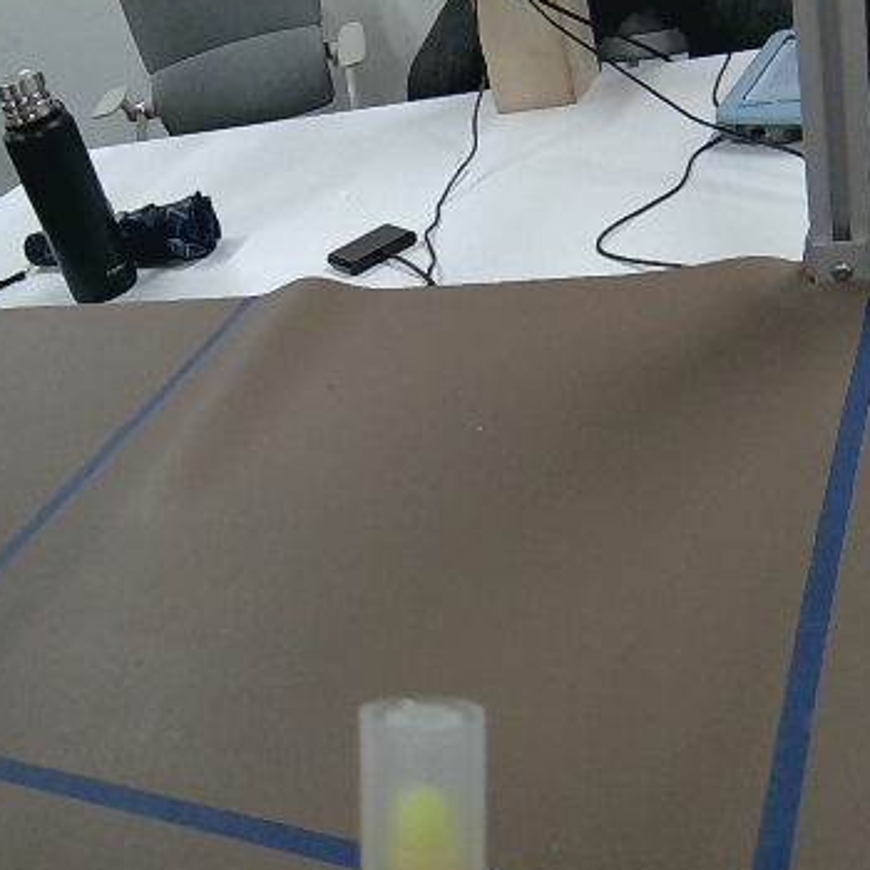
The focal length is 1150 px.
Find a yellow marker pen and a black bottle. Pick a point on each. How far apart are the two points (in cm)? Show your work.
Yellow marker pen: at (418, 741), depth ≈ 15.0 cm
Black bottle: at (43, 140), depth ≈ 108.2 cm
Difference across the image ≈ 42.8 cm
Depth difference = 108.2 - 15.0 = 93.2 cm
Straight-line distance = √(difference across the image² + depth difference²) = √(42.8² + 93.2²) = 102.6 cm
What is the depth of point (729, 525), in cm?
46.0
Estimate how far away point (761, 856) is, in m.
0.34
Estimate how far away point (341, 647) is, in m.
0.47
